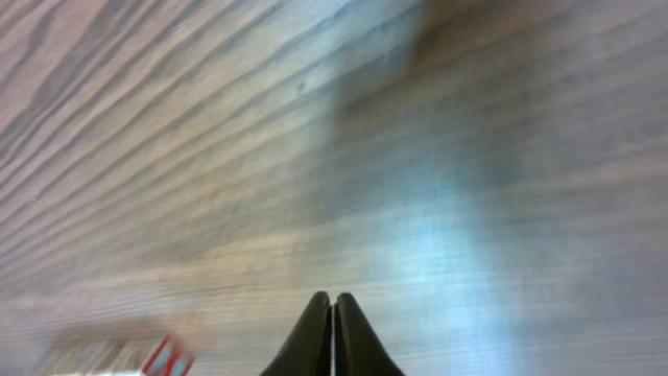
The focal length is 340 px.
The camera sees pixel (654, 99) at a depth of 0.097 m.
The distance between the lens and pixel (565, 93) is 0.101 m.
Between pixel (654, 99) and pixel (338, 285), the distance is 0.134 m.
